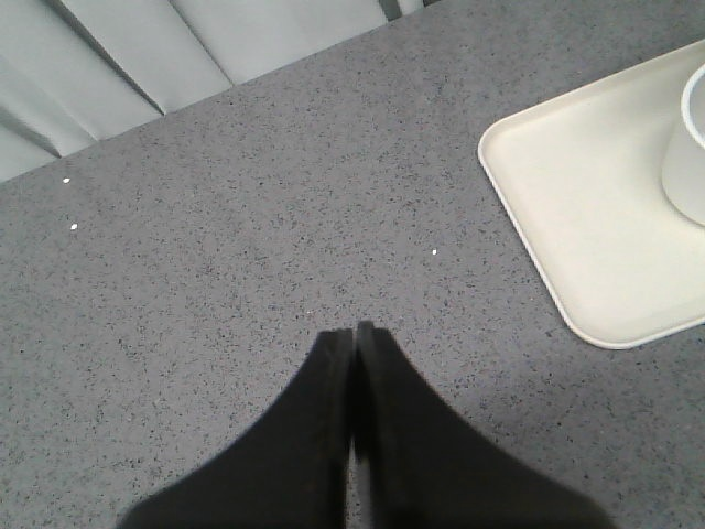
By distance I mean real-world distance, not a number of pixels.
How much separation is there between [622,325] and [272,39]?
446 millimetres

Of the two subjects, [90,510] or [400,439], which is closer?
[400,439]

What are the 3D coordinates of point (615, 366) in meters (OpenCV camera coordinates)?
(0.172, 0.083, 0.357)

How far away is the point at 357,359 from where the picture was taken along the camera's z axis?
10.4 cm

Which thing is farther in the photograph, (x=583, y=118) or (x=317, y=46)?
(x=317, y=46)

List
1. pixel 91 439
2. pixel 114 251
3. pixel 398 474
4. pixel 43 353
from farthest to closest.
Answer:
pixel 114 251 > pixel 43 353 > pixel 91 439 > pixel 398 474

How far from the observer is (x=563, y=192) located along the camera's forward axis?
1.412 ft

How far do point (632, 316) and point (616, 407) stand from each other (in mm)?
63

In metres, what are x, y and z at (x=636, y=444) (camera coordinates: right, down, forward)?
(0.172, 0.124, 0.332)

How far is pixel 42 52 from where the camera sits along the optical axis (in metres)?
0.53

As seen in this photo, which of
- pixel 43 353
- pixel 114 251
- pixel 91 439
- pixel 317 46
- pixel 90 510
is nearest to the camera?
pixel 90 510

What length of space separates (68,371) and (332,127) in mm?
334

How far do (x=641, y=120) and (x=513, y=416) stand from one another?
262mm

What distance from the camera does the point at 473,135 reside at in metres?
0.49

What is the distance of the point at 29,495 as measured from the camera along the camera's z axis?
0.43 meters

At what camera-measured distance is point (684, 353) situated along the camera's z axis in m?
0.35

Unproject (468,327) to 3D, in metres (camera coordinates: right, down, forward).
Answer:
(0.085, 0.065, 0.399)

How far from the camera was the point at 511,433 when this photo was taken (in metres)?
0.35

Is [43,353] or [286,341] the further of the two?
[43,353]

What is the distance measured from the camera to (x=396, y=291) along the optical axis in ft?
1.42

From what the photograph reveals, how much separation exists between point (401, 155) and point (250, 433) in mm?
446

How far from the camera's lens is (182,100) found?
0.62 metres
